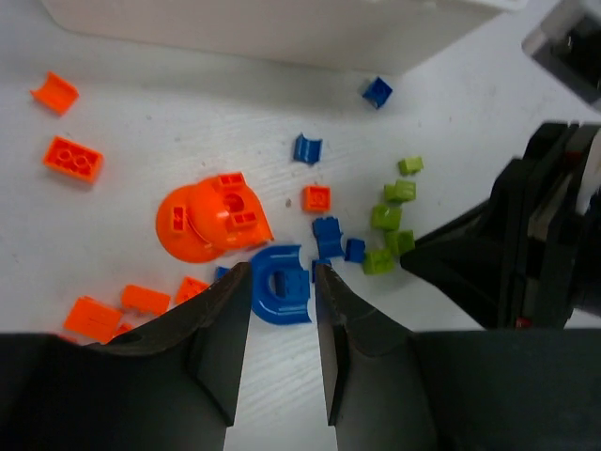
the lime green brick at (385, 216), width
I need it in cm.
about 2.0 centimeters
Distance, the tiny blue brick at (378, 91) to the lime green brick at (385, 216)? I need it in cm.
about 9.3 centimeters
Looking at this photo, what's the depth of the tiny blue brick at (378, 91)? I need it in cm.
about 26.8 centimeters
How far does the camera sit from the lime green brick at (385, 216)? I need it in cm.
about 25.5 centimeters
